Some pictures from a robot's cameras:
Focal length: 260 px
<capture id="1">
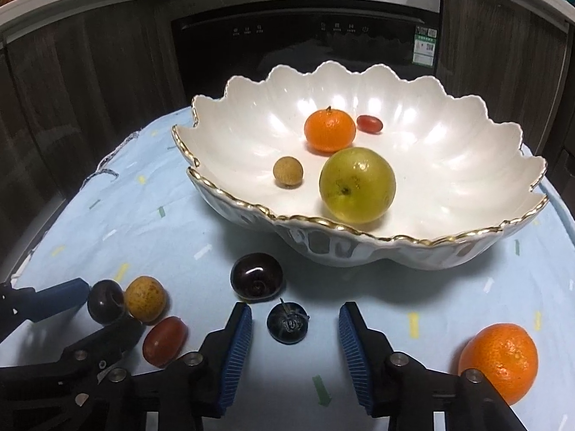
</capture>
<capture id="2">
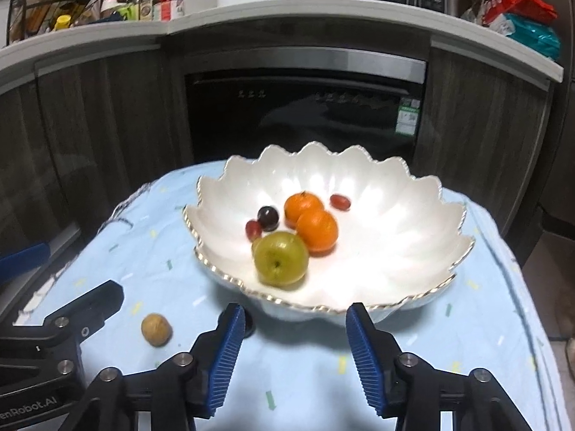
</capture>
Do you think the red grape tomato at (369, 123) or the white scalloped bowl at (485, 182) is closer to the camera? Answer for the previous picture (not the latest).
The white scalloped bowl.
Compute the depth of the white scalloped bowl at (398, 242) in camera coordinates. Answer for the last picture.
28.5 cm.
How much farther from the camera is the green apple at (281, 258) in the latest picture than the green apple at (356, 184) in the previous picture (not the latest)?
7.2 cm.
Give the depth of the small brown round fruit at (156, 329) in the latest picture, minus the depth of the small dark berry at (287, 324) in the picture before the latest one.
5.7 cm.
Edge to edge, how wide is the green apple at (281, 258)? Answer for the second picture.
4.7 cm.
